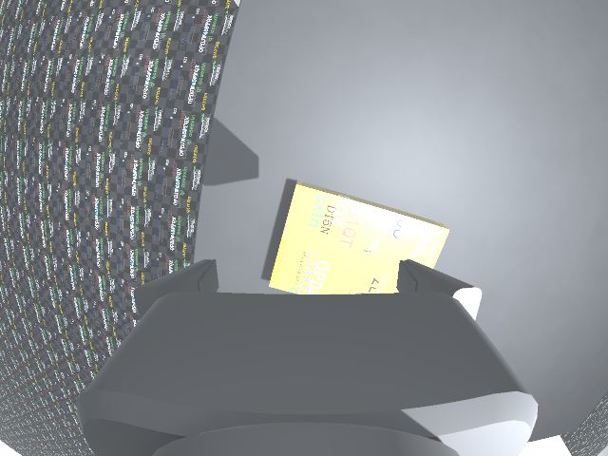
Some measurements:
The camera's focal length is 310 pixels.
The direct distance between the point at (479, 198) and the book at (350, 244) works out to 17.5 cm.
The direct distance between the point at (548, 427) and the point at (302, 77) works out to 98.4 cm.
The direct distance between the point at (510, 174) and the point at (336, 246) works out to 24.3 cm.
The direct distance between the point at (566, 298) and the point at (305, 217) works out to 47.3 cm.
The depth at the book at (350, 244) is 34.0 cm.
Relative to the camera, the point at (479, 198) sits at a depth of 34.2 cm.
From the viewpoint of this photo, the point at (302, 77) is 30.5 cm away.
